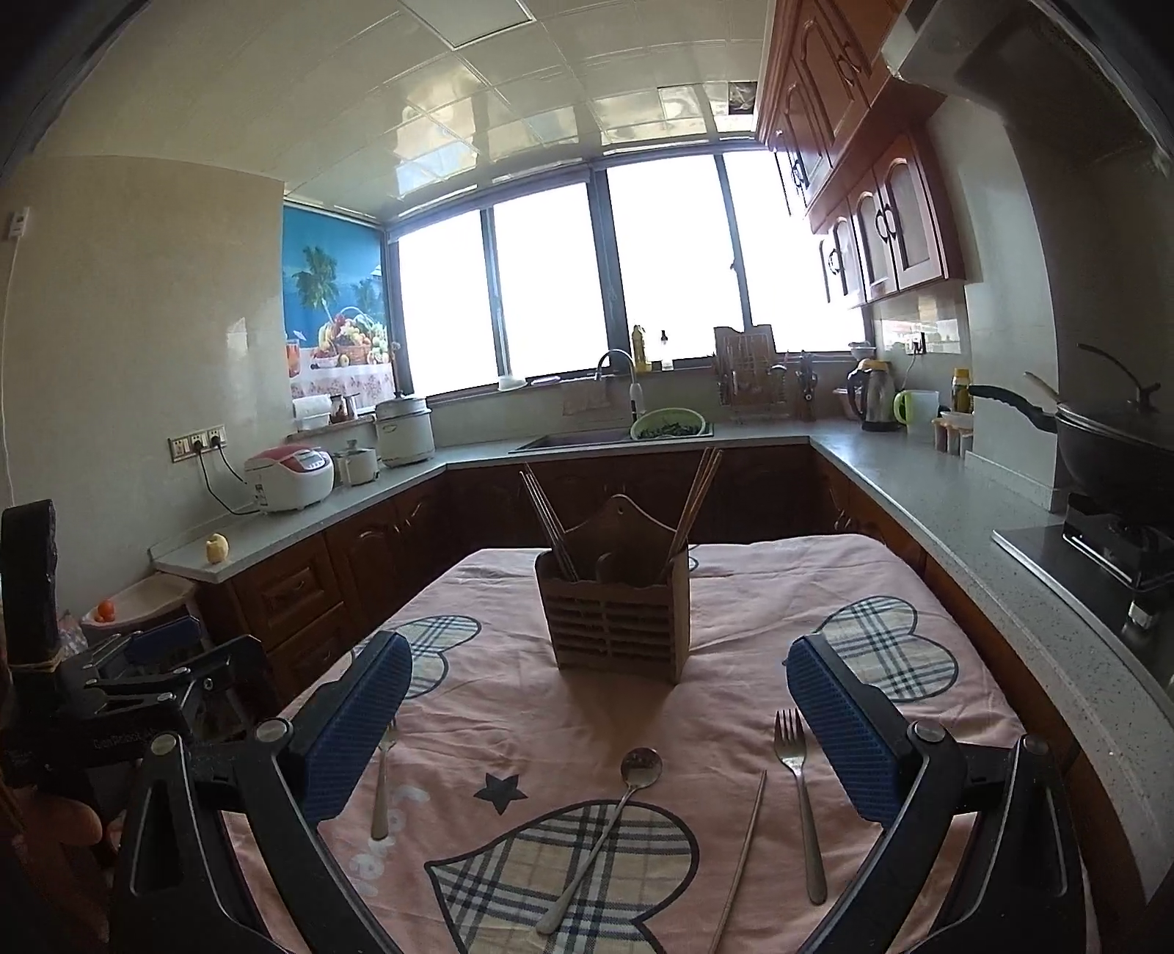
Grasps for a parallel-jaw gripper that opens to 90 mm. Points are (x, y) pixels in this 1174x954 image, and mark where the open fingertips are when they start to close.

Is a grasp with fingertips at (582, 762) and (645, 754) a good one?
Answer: No

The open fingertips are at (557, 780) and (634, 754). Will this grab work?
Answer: No

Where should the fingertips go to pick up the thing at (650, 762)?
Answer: [[608, 772], [674, 764]]

